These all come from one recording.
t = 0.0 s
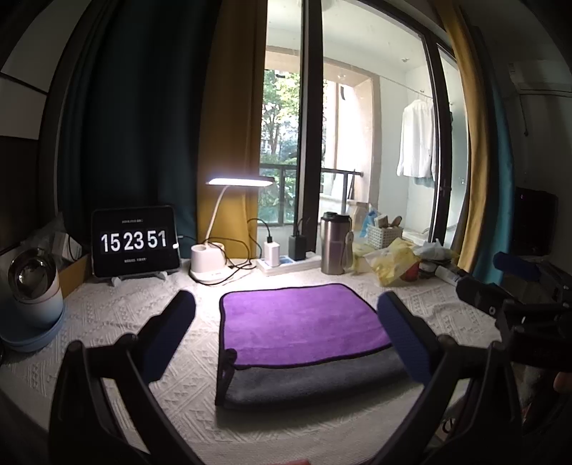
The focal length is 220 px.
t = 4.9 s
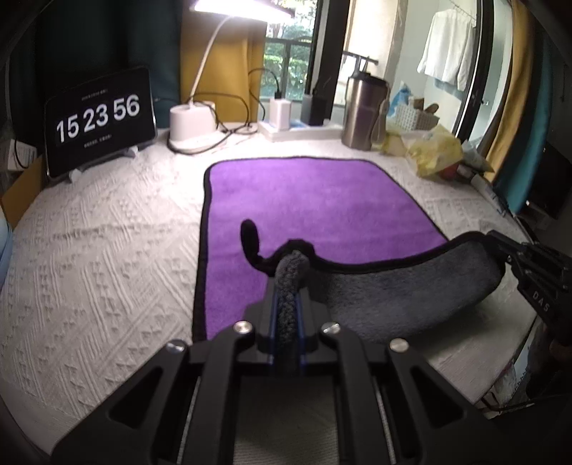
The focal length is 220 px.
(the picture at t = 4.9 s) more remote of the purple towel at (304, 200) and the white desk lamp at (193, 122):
The white desk lamp
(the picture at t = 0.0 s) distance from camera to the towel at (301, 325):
360 millimeters
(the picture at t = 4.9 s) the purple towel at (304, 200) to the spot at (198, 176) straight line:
153 millimeters
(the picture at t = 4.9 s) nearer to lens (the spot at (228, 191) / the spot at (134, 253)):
The spot at (134, 253)
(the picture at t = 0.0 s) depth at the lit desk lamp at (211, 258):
541 millimeters
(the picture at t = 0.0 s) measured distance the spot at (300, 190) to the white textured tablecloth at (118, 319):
677 millimeters
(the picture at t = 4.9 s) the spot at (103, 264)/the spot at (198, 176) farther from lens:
The spot at (198, 176)
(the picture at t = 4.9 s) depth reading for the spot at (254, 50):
322 millimeters
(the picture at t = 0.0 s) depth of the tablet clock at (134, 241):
471 millimeters
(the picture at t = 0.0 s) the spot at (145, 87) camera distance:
415 millimeters
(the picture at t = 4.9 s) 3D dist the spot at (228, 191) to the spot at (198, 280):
127 millimeters
